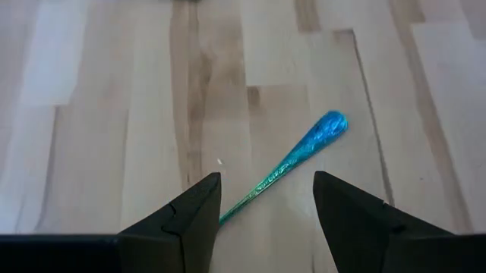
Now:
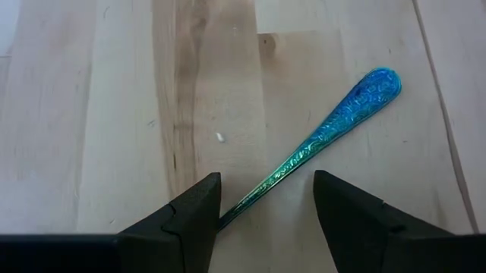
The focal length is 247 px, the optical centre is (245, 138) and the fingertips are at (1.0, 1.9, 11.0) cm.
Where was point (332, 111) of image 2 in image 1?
[299, 141]
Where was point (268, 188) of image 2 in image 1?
[253, 197]
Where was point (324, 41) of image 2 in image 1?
[295, 92]
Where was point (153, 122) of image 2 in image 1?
[173, 151]
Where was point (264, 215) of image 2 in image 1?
[254, 218]
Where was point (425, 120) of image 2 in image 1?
[364, 149]
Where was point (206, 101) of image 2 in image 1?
[210, 136]
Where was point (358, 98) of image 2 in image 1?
[317, 133]
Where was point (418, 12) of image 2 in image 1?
[363, 74]
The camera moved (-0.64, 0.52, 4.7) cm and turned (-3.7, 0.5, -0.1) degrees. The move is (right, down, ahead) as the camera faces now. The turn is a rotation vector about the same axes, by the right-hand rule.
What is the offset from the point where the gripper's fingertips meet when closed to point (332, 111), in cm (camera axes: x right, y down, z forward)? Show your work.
Same point in image 1: (299, 141)
Lens distortion: small
Without the rotation = (299, 141) rotated by (3.7, -0.5, 0.1) degrees = (297, 125)
Disparity in x = 297 − 332 = -35 px
Pixels from centre = 297 − 245 = 52 px
Depth = (focal length × move right − pixels from centre × move ahead) / disparity = (247 × (-0.64) − 52 × 4.7) / (-35) = (-158.08 − 244.4) / (-35) = -402.48 / (-35) = 11.5 cm
Right of the camera = (x − centre x) × depth / focal length = (332 − 245) × 11.5 / 247 = 4.1 cm
Down from the camera = (y − centre y) × depth / focal length = (111 − 138) × 11.5 / 247 = -1.3 cm
Offset = (right, down, depth) − fingertips = (4.1, -1.3, 11.5) − (1.0, 1.9, 11.0) = (3.1, -3.2, 0.5) cm
Between the fingers? no
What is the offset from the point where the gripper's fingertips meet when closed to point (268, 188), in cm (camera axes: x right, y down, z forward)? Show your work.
Same point in image 1: (253, 197)
Lens distortion: small
Without the rotation = (253, 197) rotated by (3.7, -0.5, 0.1) degrees = (251, 180)
Disparity in x = 251 − 268 = -17 px
Pixels from centre = 251 − 245 = 6 px
Depth = (focal length × move right − pixels from centre × move ahead) / disparity = (247 × (-0.64) − 6 × 4.7) / (-17) = (-158.08 − 28.2) / (-17) = -186.28 / (-17) = 11.0 cm
Right of the camera = (x − centre x) × depth / focal length = (268 − 245) × 11.0 / 247 = 1.0 cm
Down from the camera = (y − centre y) × depth / focal length = (188 − 138) × 11.0 / 247 = 2.2 cm
Offset = (right, down, depth) − fingertips = (1.0, 2.2, 11.0) − (1.0, 1.9, 11.0) = (0.0, 0.3, 0.0) cm
Between the fingers? yes
